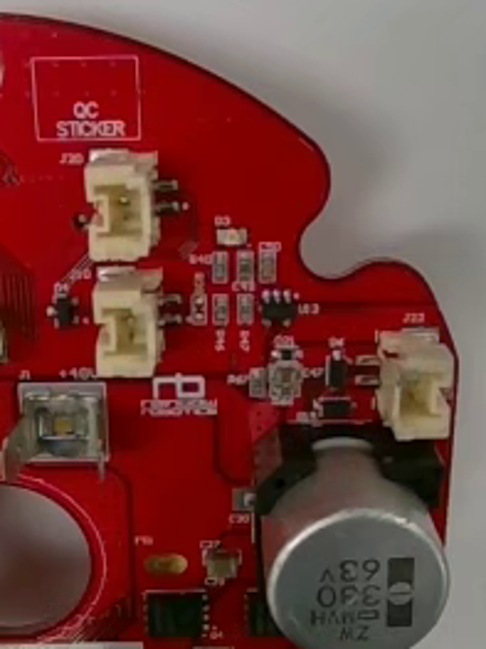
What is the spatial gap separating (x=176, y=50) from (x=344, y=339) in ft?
0.108

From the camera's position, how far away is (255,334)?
95 millimetres

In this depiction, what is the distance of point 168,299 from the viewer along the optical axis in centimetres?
9.3

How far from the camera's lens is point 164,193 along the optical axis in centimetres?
8.9

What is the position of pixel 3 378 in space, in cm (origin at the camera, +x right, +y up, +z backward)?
(-2.3, -0.5, -9.4)

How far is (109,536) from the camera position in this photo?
10.2cm

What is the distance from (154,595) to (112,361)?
0.030m

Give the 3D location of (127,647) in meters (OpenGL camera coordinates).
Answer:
(-0.013, -0.036, -0.107)

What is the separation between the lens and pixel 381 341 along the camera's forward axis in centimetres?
9.6

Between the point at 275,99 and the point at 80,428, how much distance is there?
0.127 feet

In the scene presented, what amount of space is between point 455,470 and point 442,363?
3.1 centimetres

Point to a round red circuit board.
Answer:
(16,410)

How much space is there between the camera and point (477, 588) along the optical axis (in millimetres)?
128

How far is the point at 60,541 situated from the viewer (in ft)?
0.347

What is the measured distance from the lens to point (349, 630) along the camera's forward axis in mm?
92
